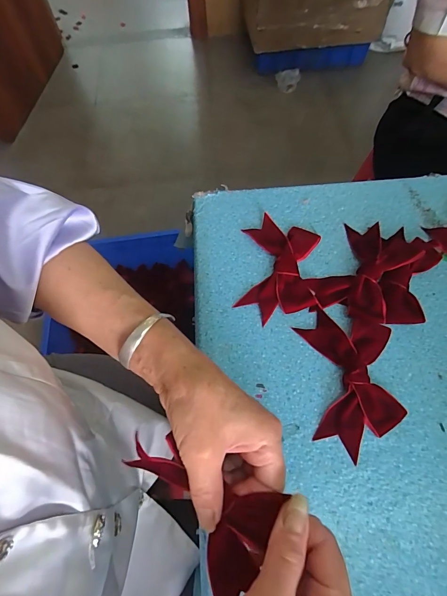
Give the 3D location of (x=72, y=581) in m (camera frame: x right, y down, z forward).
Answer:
(-0.091, 0.172, 0.197)

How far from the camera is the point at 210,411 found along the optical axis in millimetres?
220

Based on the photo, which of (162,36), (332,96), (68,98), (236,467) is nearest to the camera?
(236,467)

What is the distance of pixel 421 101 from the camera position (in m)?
0.624

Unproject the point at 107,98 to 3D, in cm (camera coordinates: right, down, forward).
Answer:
(-66.7, -115.1, 187.8)

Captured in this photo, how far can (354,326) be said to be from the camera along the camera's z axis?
0.358m

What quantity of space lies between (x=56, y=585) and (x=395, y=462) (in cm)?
28.0

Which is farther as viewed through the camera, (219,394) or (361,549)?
(361,549)

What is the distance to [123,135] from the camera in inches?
68.44

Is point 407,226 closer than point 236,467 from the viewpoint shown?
No

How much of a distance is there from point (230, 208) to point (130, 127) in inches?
62.62

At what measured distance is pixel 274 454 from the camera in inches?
8.98

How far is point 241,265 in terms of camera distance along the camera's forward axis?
405mm

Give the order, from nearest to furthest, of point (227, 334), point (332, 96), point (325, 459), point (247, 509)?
point (247, 509), point (325, 459), point (227, 334), point (332, 96)

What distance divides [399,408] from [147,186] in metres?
1.446

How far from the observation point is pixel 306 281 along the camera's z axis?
38.5 cm

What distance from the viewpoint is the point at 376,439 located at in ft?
1.018

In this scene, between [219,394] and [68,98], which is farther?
[68,98]

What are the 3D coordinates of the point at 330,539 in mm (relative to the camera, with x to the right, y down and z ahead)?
(69, 156, 210)

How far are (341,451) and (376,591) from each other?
0.338ft

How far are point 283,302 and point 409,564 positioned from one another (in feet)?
0.833

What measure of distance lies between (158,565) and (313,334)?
287 millimetres

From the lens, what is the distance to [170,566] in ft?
1.081
